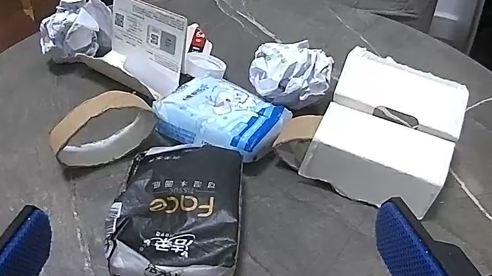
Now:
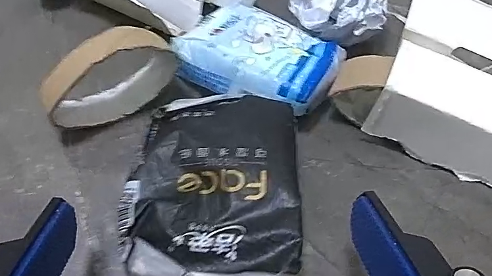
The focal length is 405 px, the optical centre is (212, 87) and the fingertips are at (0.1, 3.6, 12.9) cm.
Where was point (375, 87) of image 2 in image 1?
[306, 139]
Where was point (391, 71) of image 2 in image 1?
[319, 127]
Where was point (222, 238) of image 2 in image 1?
[179, 241]
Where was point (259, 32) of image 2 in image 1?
[221, 98]
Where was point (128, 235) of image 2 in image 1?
[111, 238]
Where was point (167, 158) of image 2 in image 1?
[143, 187]
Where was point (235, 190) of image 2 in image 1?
[190, 210]
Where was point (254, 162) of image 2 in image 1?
[205, 191]
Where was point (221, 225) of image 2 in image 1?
[178, 233]
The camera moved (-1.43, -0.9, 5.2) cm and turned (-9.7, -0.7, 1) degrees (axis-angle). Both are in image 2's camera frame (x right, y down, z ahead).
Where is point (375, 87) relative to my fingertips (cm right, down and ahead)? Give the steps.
Same point in image 1: (306, 139)
Lens distortion: too large to triangulate
Depth by eye: about 15.4 cm
Right of the camera: about 6.6 cm
Down from the camera: about 0.0 cm
Offset = (right, down, depth) - fingertips = (6.6, 0.0, 15.4) - (0.1, 3.6, 12.9) = (6.5, -3.6, 2.5) cm
Would closing now pinch that exact spot? no
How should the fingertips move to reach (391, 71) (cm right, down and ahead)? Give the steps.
Same point in image 1: (319, 127)
Lens distortion: too large to triangulate
Depth by eye: about 15.1 cm
Right of the camera: about 7.2 cm
Down from the camera: about -0.6 cm
Offset = (right, down, depth) - fingertips = (7.2, -0.6, 15.1) - (0.1, 3.6, 12.9) = (7.1, -4.2, 2.2) cm
Would closing now pinch that exact spot? no
